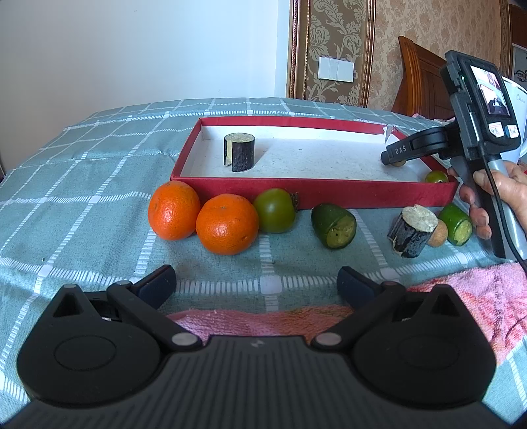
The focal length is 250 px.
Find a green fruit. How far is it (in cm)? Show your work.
Pixel: (275, 215)
Endpoints: (271, 188), (282, 232)
Size in pixels = sqrt((282 - 271)^2 + (232 - 188)^2) = 45 px
Physical size ≈ 3.4 cm
Depth = focal length * physical size / size in pixels = 250 * 3.4 / 45 = 18.9 cm
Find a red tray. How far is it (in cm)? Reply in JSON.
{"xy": [316, 193], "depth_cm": 20.8}
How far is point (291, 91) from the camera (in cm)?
80.9
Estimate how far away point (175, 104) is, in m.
0.569
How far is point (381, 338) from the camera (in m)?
0.055
